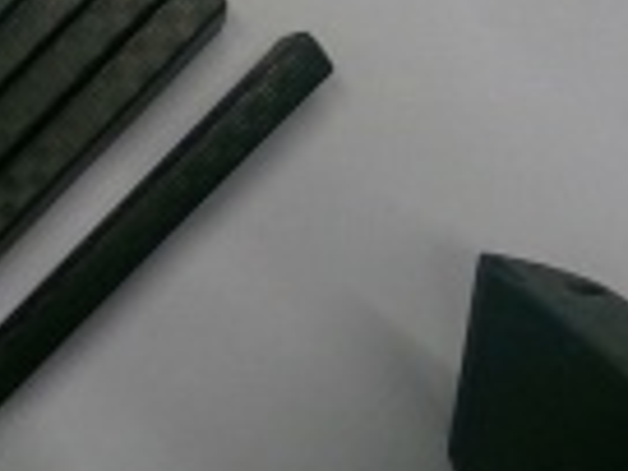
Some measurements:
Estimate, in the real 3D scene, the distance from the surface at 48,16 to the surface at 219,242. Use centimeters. 3.4
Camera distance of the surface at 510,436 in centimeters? 9.0
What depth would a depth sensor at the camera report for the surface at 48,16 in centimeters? 11.6
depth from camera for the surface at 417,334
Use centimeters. 11.8
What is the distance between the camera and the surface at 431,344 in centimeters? 11.8
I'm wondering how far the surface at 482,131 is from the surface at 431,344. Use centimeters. 2.7
